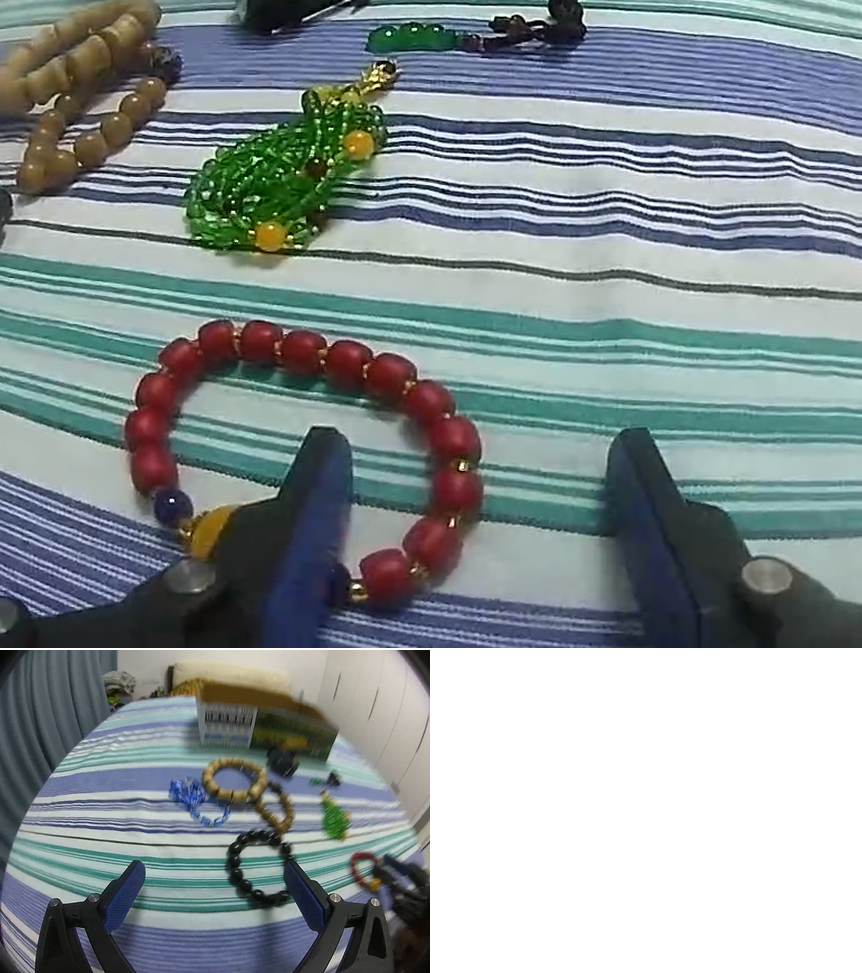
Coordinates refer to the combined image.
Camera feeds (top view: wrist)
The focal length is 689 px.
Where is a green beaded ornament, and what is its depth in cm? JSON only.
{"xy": [277, 180], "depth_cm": 16.9}
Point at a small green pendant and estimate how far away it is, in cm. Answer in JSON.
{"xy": [411, 36], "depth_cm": 23.4}
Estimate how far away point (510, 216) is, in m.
0.172
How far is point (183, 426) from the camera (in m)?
0.131
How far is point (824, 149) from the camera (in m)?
0.187
